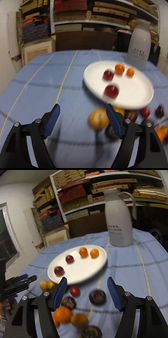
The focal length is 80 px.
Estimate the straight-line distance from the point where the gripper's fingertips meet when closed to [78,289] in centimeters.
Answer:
10.5

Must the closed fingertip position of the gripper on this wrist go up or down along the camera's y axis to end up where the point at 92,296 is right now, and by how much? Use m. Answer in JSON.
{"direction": "down", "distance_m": 0.057}

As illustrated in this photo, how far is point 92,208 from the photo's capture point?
1.096 m

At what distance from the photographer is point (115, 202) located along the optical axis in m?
0.282

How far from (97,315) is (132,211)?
1.311 feet

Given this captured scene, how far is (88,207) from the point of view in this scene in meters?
1.099

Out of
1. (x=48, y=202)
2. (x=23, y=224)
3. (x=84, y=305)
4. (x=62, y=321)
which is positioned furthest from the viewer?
(x=48, y=202)

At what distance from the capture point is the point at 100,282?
231 mm

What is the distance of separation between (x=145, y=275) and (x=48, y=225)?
172.9cm

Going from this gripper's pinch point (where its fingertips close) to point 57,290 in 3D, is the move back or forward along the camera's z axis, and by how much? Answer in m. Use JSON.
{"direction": "back", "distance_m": 0.048}

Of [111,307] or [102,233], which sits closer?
[111,307]

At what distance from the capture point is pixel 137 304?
0.054 meters

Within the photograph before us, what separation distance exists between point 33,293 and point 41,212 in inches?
66.16

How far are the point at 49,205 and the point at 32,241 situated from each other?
31.55 inches

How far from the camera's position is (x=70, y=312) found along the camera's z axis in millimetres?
153

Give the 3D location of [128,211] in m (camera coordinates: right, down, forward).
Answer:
(0.208, -0.207, 0.296)

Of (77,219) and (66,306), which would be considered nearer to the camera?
(66,306)

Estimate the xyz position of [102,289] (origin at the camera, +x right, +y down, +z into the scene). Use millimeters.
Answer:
(52, 101, 208)

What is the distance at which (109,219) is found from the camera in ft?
1.134

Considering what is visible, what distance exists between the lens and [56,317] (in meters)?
0.129

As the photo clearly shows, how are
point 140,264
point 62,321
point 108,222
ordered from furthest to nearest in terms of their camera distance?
1. point 108,222
2. point 140,264
3. point 62,321

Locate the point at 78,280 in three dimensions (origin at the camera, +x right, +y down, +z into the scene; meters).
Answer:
(-0.016, 0.073, 0.216)

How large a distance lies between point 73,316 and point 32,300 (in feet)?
0.379

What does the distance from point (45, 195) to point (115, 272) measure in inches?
68.35

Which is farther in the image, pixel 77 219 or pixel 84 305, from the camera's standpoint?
pixel 77 219

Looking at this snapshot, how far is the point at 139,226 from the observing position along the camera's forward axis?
0.915 m

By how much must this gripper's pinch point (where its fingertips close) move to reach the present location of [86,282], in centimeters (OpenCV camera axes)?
(-0.1, 4.9, 12.3)
